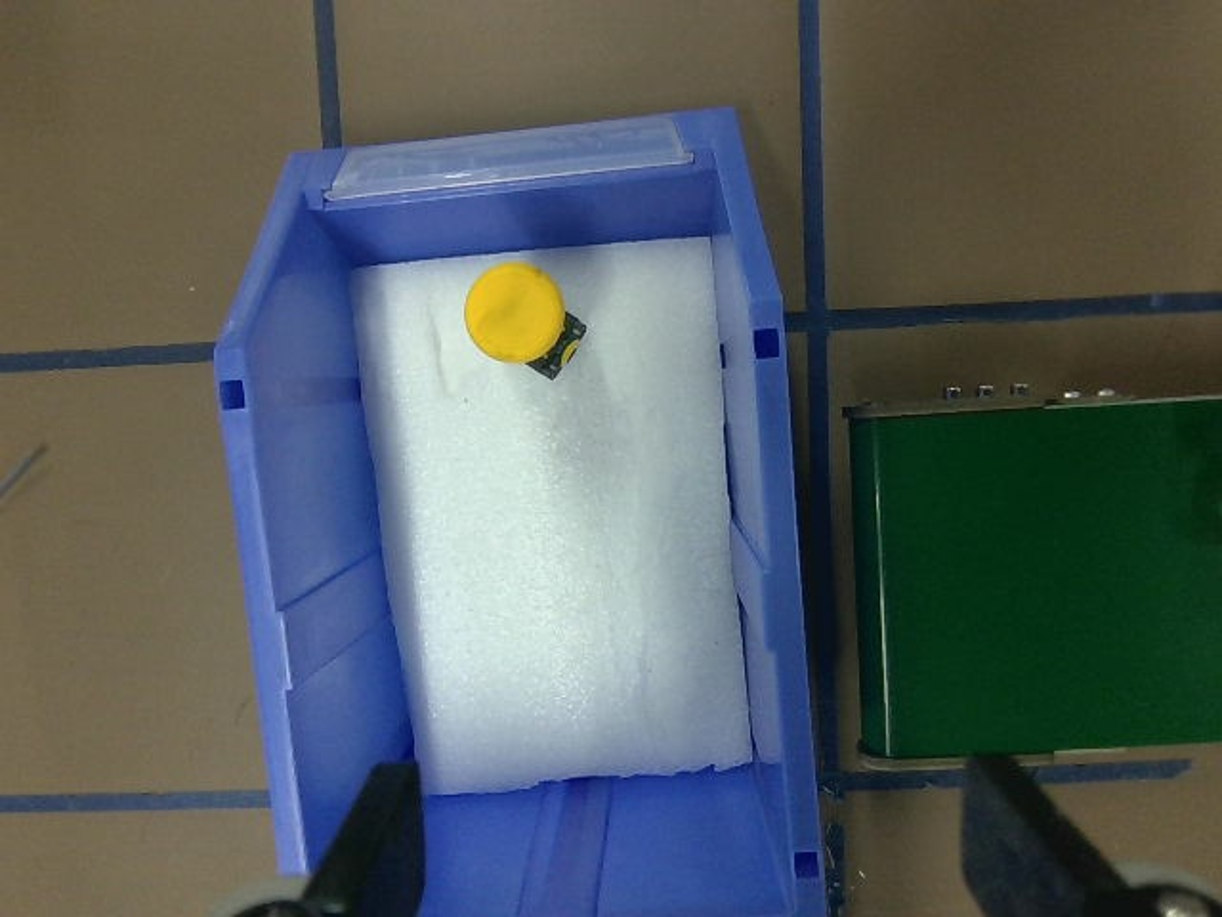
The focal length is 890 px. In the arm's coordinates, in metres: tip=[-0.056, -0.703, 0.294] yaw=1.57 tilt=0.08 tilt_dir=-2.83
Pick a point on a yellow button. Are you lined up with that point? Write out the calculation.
Yellow button: at (516, 304)
Where the gripper would land: (661, 563)
Error right in the picture: about -0.054 m
Error up in the picture: about 0.113 m
Picture right, in the arm's axes = (cos(yaw), sin(yaw)) = (cos(1.57), sin(1.57)) = (0.001, 1.000)
Picture up, in the arm's axes = (-sin(yaw), cos(yaw)) = (-1.000, 0.001)
Move = error right * picture right + error up * picture up = -0.054 * (0.001, 1.000) + 0.113 * (-1.000, 0.001) = (-0.113, -0.054) m
New position = tip + move = (-0.056, -0.703) + (-0.113, -0.054) = (-0.169, -0.757) m
Length of the move = sqrt((-0.113)^2 + (-0.054)^2) = 0.125 m
Lined up (within 0.02 m)? 0.125 >= 0.02, so no
